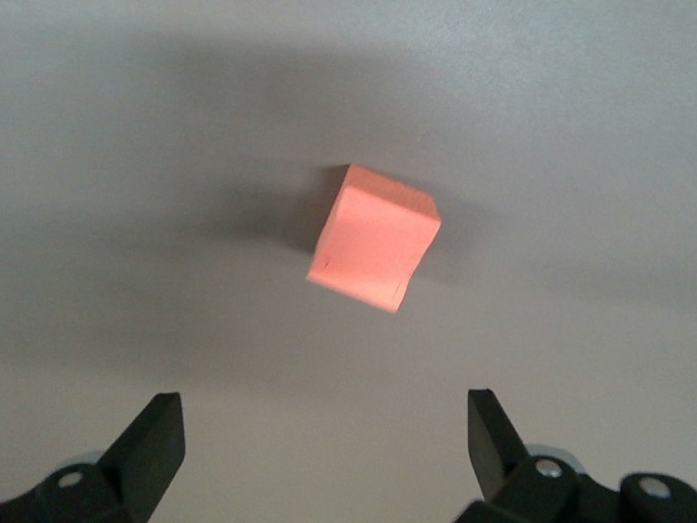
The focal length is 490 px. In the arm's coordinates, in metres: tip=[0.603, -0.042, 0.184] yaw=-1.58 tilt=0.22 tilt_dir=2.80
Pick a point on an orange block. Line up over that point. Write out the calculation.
Orange block: at (374, 239)
Where the gripper would land: (353, 254)
Gap right in the image ≈ 0.012 m
Gap up in the image ≈ 0.009 m
Image right, in the arm's axes = (cos(yaw), sin(yaw)) = (cos(-1.58), sin(-1.58)) = (-0.009, -1.000)
Image up, in the arm's axes = (-sin(yaw), cos(yaw)) = (1.000, -0.009)
Move = gap right · image right + gap up · image up = 0.012 · (-0.009, -1.000) + 0.009 · (1.000, -0.009) = (0.009, -0.012) m
Target = tip + move = (0.603, -0.042) + (0.009, -0.012) = (0.612, -0.054) m
Distance to move = √(0.009² + (-0.012)²) = 0.015 m
Lined up before moving (within 0.02 m)? 0.015 < 0.02, so yes
